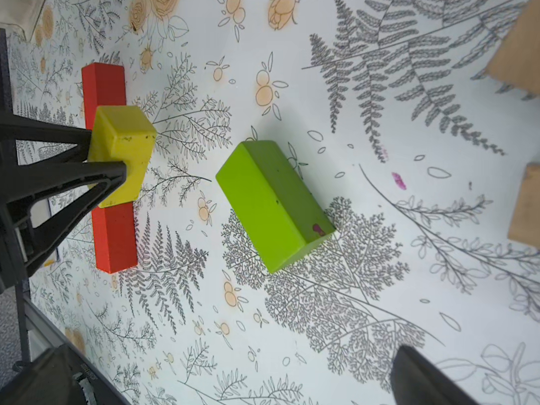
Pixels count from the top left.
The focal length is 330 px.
- the yellow block near (124,152) relative to gripper: left: 6 centimeters / up: 1 centimeter / forward: 13 centimeters
- the green block near (274,205) forward distance from tips along the approach axis: 8 centimeters
